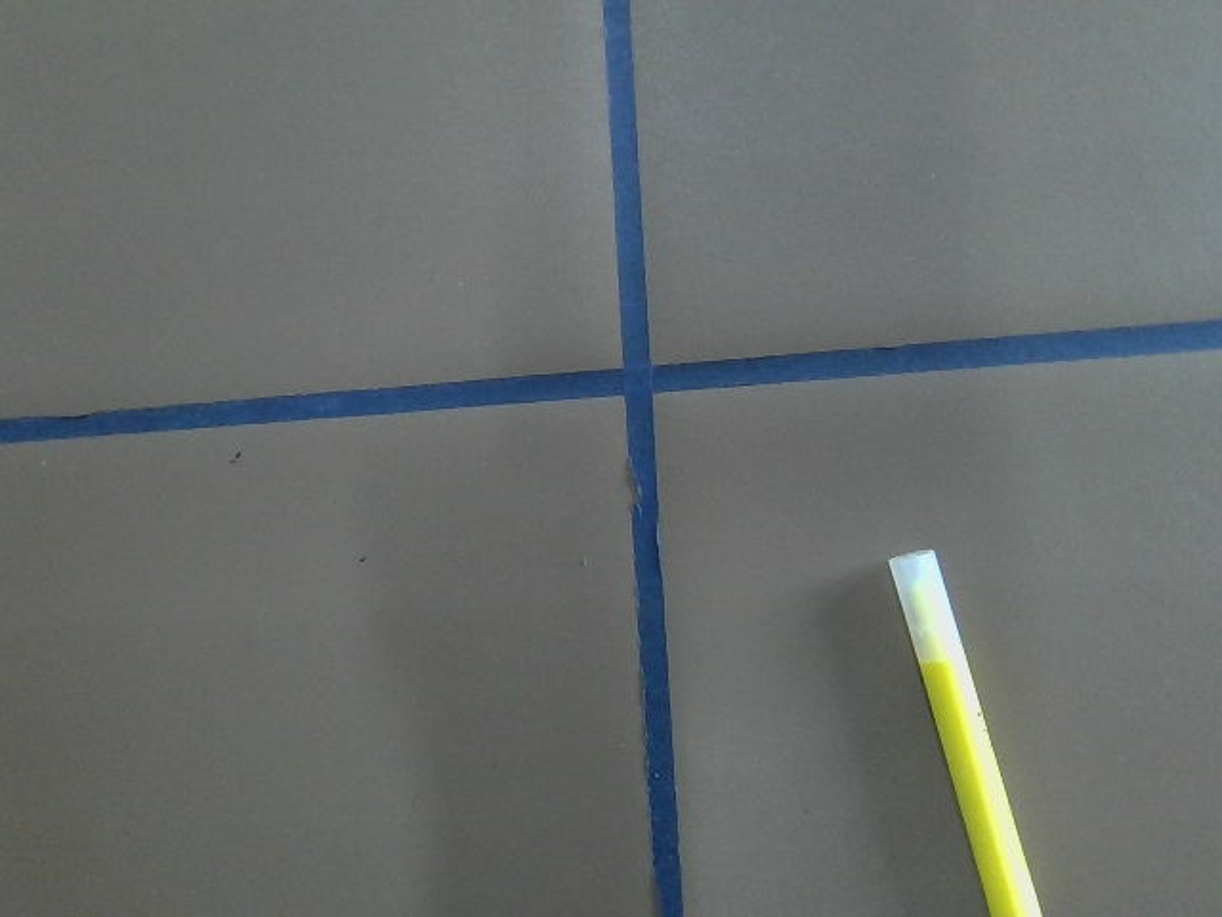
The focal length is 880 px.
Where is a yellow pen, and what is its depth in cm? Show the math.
Pixel: (913, 572)
Opposite edges: (942, 743), (986, 730)
Size in pixels = √((986 − 942)² + (743 − 730)²) = 46 px
Real size ≈ 1.5 cm
Distance from the camera = focal length × real size / size in pixels = 880 × 1.5 / 46 = 28.7 cm
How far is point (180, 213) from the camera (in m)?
0.354
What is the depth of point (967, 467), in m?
0.310
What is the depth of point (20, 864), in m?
0.354
